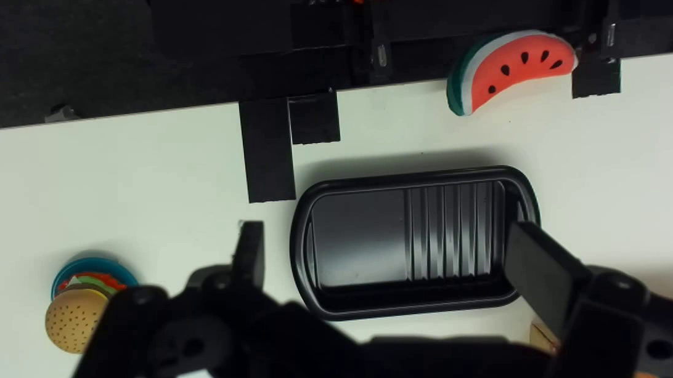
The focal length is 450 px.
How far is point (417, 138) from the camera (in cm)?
46.9
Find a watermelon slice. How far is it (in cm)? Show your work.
Pixel: (523, 69)
Endpoints: (446, 90), (565, 42)
Size in the image = √((565 − 446)² + (90 − 42)²) = 128 px
Physical size ≈ 11.7 cm
Depth = focal length × physical size ÷ size in the image = 450 × 11.7 ÷ 128 = 41.1 cm
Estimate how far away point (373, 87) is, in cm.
45.7
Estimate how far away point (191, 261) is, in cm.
49.4
